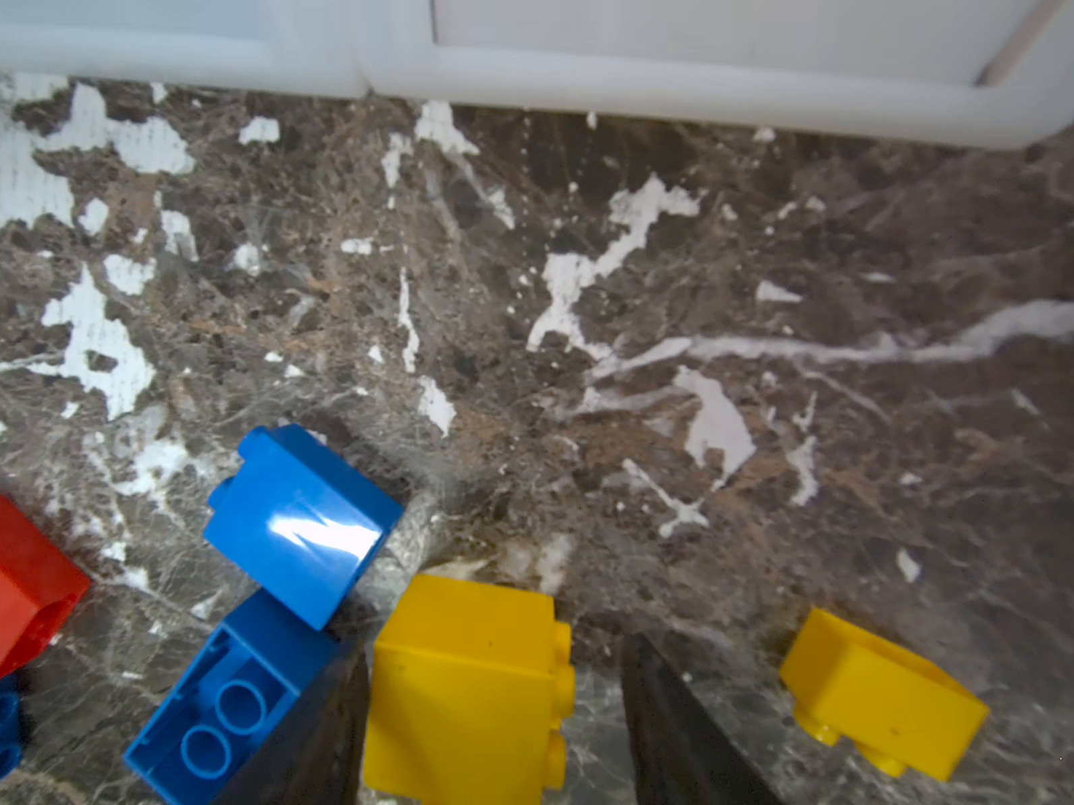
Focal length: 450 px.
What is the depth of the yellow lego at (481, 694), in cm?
9.5
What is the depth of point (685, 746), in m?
0.064
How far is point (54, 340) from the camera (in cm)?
13.1
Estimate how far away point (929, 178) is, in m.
0.102
